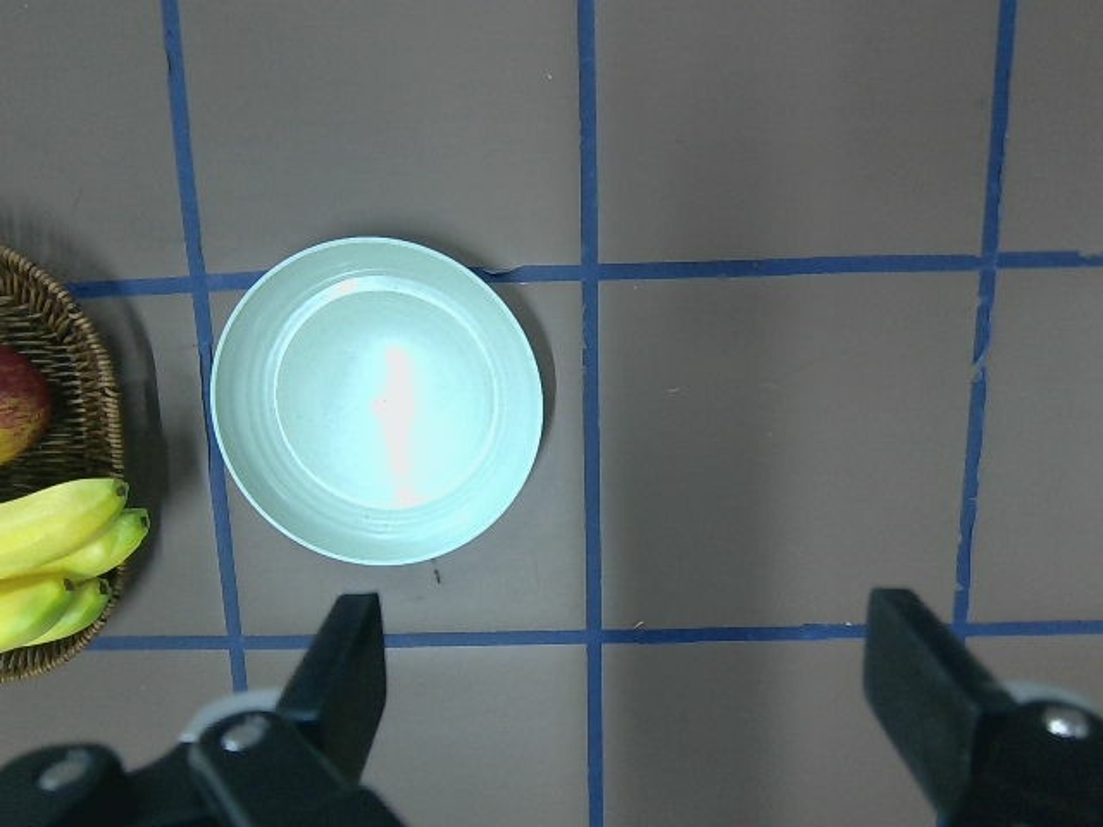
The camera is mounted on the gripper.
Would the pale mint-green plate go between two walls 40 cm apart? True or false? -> True
